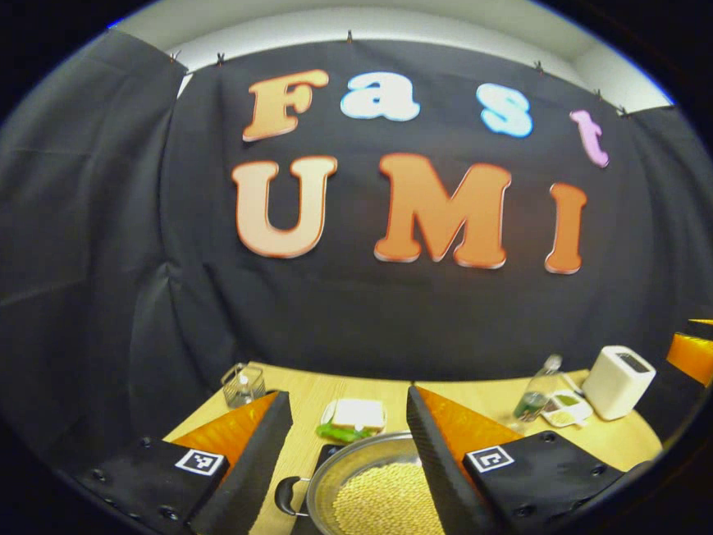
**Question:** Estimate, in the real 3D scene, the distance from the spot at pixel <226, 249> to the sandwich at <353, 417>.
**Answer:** I'd say 24.1 inches.

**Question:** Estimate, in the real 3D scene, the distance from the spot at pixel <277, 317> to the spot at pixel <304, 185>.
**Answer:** I'd say 17.0 inches.

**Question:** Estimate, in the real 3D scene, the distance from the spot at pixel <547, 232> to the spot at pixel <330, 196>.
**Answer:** I'd say 23.7 inches.

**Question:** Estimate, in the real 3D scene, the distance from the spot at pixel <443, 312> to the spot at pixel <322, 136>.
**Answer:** I'd say 24.3 inches.

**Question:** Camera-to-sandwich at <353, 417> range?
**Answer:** I'd say 18.0 inches.

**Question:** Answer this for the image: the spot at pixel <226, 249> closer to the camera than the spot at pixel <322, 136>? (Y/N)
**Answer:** N

